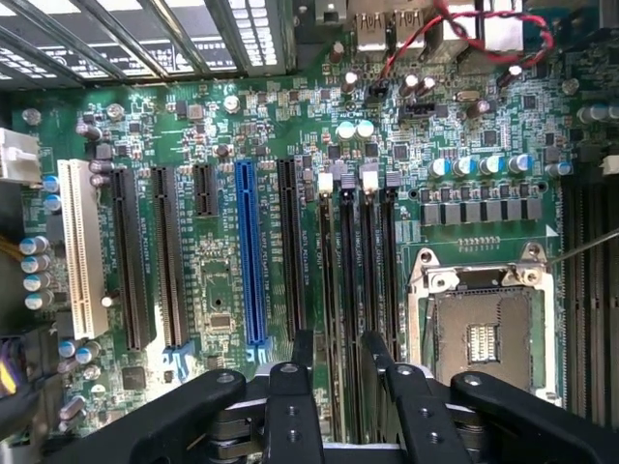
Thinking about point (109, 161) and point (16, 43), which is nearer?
point (16, 43)

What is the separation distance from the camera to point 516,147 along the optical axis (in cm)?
19.3

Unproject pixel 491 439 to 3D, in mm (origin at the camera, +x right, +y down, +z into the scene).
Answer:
(45, 50, 92)

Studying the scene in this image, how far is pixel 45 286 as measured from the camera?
0.191 m

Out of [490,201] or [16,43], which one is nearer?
[16,43]

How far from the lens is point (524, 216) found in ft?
0.619

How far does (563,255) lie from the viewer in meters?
0.180

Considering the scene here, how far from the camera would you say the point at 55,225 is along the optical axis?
189 mm

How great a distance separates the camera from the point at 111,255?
19.4 cm

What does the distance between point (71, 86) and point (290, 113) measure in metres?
0.111

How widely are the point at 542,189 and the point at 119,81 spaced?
0.221 meters

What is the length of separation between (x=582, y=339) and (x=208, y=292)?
0.198m

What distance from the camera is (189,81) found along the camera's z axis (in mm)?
191

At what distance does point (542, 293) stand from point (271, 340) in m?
0.143

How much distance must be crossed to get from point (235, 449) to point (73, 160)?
0.153 metres

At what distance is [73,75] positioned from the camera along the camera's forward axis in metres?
0.177

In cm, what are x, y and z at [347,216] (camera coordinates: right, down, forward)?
(1.9, -1.0, 19.1)

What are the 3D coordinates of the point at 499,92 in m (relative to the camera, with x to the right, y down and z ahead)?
(0.097, -0.073, 0.192)

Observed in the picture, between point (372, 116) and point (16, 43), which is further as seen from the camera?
point (372, 116)

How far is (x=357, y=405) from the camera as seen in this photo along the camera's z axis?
196mm

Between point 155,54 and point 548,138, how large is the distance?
0.635 ft
